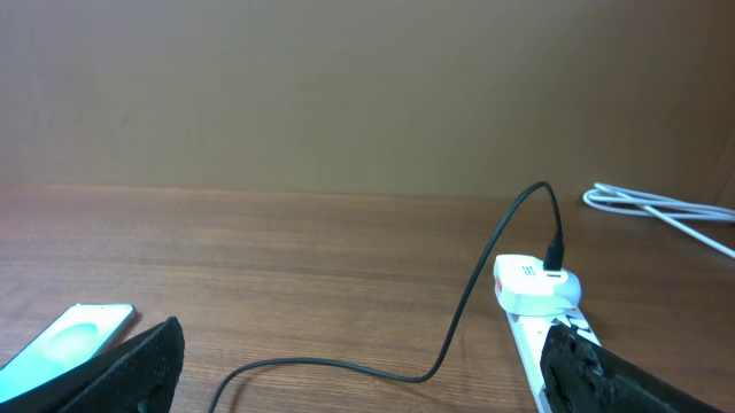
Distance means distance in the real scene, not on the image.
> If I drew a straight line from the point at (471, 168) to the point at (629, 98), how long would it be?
About 0.248 metres.
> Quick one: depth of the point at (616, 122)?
About 0.564 metres.
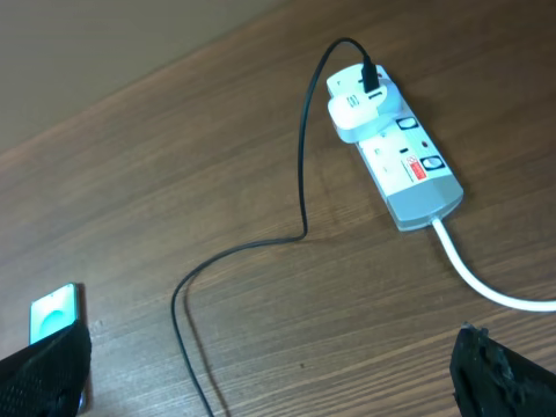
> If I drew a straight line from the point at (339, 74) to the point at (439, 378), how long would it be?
About 0.329 metres.
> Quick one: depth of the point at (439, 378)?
About 0.298 metres.
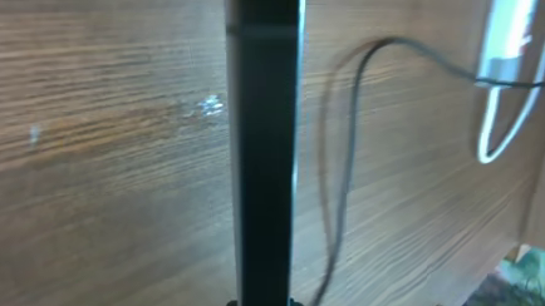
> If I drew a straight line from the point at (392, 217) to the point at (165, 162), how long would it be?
About 0.254 metres.
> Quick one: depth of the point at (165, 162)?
About 0.195 metres.
